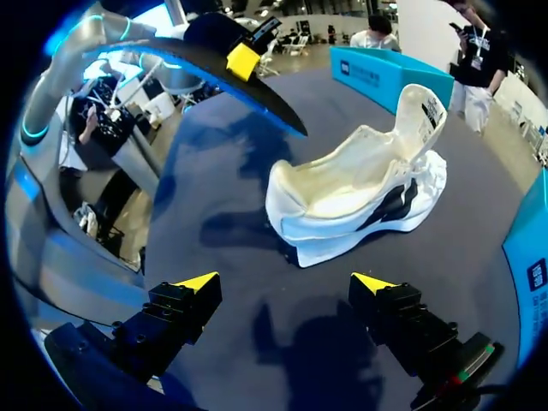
Comparing point [324, 310] and point [240, 291], the smaller distance from the camera belongs to point [324, 310].
Comparing point [199, 282] and point [294, 88], the smaller distance from the camera belongs to point [199, 282].
Comparing point [238, 140] and point [145, 110], the smaller distance from the camera belongs to point [238, 140].
Point [199, 282] and point [238, 140] are 37.8 centimetres apart.
Point [392, 161] appears at a camera distance of 13.2 centimetres.
Straight-line distance, point [240, 291] to point [324, 310]: 10.8 centimetres.
Measured in 3D, the distance from point [294, 88] to point [392, 161] is 57.0 centimetres.
